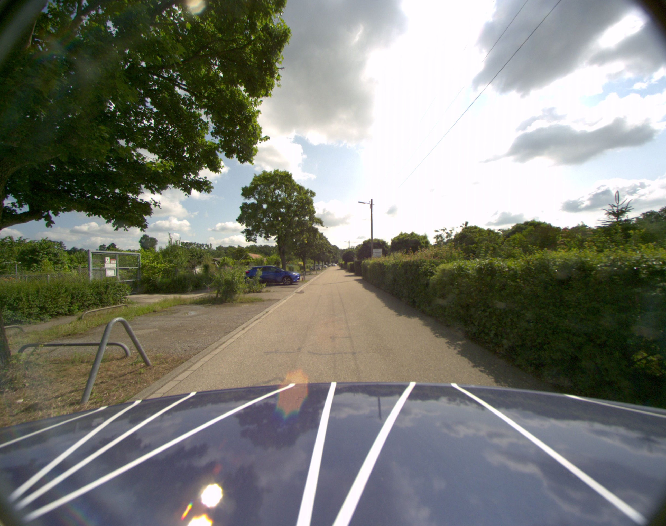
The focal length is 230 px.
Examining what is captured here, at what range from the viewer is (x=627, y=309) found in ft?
7.41

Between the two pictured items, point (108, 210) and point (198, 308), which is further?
point (198, 308)

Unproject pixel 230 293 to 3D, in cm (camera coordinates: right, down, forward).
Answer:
(-458, 125, 1036)

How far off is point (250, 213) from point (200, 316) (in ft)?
43.1

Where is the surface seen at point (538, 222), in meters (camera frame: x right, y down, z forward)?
(20.08, -4.23, 23.05)

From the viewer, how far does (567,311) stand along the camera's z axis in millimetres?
2868

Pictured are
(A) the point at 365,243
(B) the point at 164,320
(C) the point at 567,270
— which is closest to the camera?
(C) the point at 567,270

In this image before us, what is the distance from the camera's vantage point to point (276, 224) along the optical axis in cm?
1761

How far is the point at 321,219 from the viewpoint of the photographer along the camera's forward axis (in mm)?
21047

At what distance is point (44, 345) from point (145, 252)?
60.2 feet

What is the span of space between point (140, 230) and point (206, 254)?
34.2 meters

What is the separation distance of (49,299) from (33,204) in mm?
6218

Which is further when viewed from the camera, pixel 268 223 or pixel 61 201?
pixel 268 223

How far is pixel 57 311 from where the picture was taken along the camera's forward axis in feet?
25.1

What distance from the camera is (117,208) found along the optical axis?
178 inches

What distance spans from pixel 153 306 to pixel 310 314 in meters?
6.43

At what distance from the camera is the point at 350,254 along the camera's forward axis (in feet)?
184

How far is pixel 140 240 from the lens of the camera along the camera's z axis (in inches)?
165

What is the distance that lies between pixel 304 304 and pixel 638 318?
8692 millimetres

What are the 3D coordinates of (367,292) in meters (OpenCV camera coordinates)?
(1.82, 1.47, 12.70)

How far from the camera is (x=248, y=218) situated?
1851cm

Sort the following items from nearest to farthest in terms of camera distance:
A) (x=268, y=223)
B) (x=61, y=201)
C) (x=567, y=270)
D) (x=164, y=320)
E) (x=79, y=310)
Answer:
(x=567, y=270) → (x=61, y=201) → (x=164, y=320) → (x=79, y=310) → (x=268, y=223)

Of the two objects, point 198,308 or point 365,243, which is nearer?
point 198,308
